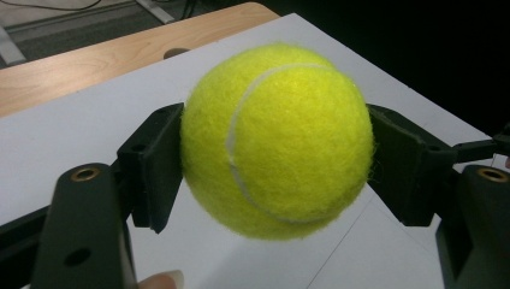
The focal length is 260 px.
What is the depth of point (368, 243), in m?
0.244
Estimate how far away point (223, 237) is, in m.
0.220
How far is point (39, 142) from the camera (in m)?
0.240
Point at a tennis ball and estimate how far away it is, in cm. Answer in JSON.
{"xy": [277, 139], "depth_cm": 7.9}
